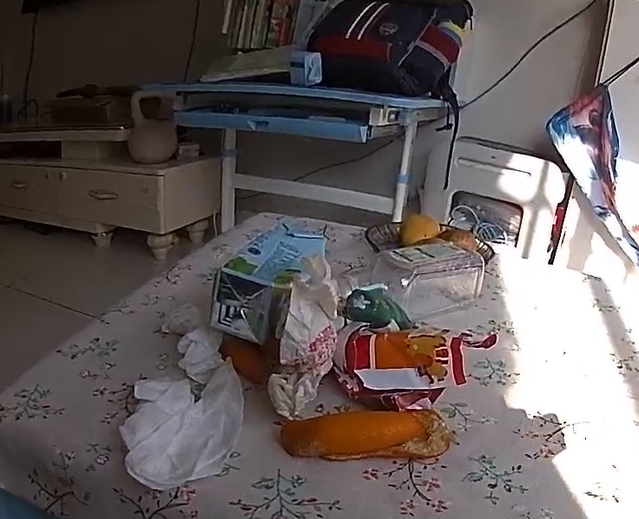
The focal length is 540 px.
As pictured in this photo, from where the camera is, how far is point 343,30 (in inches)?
46.71

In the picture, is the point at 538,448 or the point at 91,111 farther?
the point at 91,111

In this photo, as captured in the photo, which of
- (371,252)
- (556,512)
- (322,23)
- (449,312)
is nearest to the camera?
(556,512)

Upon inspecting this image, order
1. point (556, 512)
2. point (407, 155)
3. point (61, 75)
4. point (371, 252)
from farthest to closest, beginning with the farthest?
point (61, 75)
point (407, 155)
point (371, 252)
point (556, 512)

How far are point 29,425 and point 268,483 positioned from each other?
0.170 metres

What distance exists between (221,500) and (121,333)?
0.209 meters

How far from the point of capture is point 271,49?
4.961ft

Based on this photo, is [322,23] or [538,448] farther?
[322,23]

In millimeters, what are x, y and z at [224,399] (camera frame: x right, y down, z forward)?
(-61, 85, 321)

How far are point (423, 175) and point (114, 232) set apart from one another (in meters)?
1.166

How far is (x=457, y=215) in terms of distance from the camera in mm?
1414

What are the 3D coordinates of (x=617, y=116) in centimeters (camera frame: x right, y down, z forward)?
(68.6, -38.1, 111.3)

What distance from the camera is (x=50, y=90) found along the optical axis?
229.3cm

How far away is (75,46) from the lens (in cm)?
215.6

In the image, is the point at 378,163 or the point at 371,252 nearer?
the point at 371,252

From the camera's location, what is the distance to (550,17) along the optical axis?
4.374 feet

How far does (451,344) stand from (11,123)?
2580 millimetres

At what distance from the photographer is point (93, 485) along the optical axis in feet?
0.884

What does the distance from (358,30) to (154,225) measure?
888 mm

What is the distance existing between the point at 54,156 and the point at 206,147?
667mm

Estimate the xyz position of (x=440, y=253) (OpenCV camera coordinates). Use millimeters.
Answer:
(108, -6, 471)

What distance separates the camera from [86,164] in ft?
5.804

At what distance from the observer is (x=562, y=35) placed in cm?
132.9
